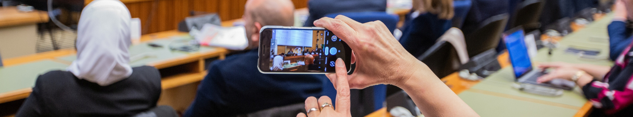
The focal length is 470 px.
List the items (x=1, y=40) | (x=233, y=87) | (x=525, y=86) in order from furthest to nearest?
(x=1, y=40) → (x=525, y=86) → (x=233, y=87)

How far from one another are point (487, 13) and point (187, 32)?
90.1 inches

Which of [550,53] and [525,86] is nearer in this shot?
[525,86]

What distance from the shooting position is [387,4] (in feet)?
19.5

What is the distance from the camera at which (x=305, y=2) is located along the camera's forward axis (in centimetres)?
680

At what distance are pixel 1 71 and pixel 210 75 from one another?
4.38 feet

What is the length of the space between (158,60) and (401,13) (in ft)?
11.6

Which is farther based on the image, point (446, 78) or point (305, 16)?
point (305, 16)

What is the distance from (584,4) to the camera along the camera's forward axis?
5.85 metres

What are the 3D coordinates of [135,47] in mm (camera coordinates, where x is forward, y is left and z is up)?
(3068, 1183, 72)

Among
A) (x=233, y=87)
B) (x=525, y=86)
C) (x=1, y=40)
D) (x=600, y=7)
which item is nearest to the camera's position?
(x=233, y=87)

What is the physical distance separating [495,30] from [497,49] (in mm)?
840

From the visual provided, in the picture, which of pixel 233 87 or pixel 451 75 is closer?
pixel 233 87

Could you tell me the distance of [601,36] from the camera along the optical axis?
3.96 m

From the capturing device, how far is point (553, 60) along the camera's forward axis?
2.82 m

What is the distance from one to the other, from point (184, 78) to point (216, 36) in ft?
1.51

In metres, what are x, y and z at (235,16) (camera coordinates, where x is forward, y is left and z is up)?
(5.90, 1.02, 0.53)

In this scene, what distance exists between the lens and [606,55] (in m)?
3.10

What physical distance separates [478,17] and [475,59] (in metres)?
1.04

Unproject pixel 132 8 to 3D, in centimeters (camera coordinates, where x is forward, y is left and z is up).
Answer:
(458, 180, 49)

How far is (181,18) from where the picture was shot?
5.21 meters

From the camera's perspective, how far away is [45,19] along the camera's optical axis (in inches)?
166

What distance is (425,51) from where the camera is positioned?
107 inches
